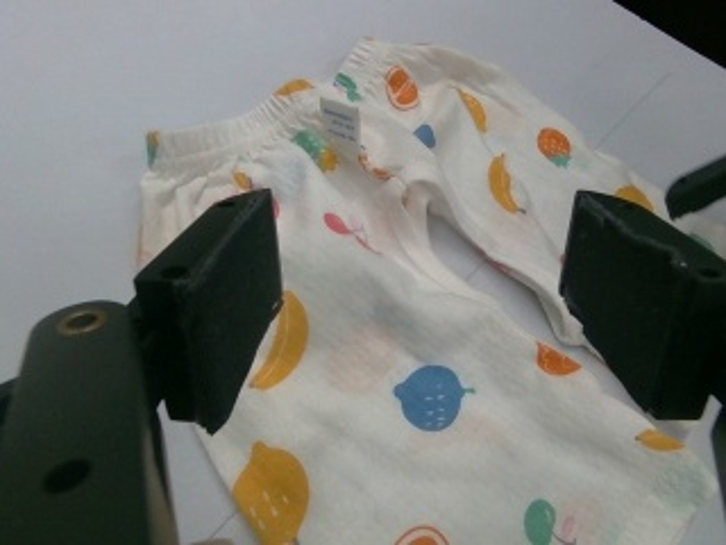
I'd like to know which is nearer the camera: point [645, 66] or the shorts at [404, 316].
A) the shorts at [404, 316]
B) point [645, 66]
A

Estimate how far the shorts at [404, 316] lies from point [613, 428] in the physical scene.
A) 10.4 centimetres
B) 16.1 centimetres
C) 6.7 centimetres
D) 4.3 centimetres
A

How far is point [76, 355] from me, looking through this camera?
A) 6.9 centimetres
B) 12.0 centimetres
A

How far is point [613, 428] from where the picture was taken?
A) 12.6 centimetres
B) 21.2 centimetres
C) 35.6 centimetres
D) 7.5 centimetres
B

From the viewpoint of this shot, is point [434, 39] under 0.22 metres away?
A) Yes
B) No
B

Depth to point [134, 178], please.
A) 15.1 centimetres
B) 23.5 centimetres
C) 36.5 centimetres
B

